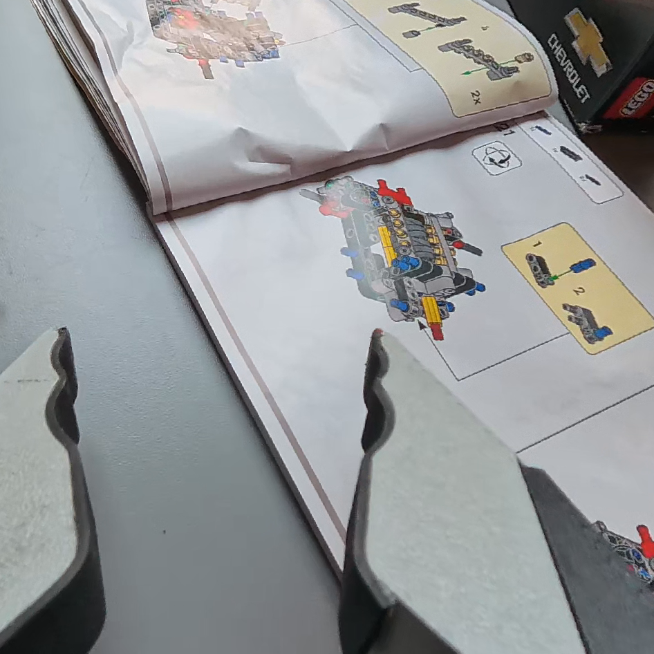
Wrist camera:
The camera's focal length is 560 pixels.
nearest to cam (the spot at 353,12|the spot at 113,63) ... spot at 113,63
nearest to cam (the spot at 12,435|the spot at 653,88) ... spot at 12,435
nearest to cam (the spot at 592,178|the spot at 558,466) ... spot at 558,466
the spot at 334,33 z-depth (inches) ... 11.0
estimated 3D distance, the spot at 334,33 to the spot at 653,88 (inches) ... 5.4
